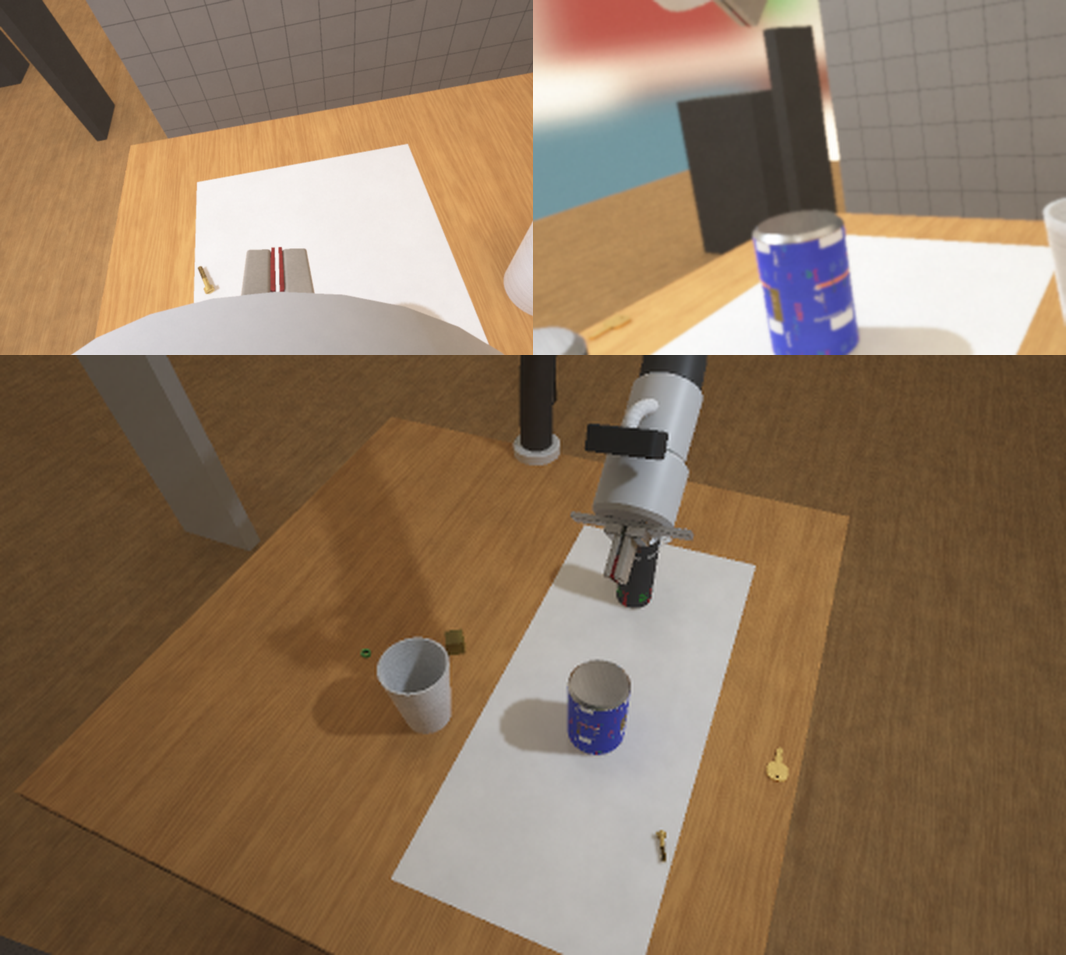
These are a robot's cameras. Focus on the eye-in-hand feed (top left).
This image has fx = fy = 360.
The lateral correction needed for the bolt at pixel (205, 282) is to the left.
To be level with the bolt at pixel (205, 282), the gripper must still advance 25.2 cm.
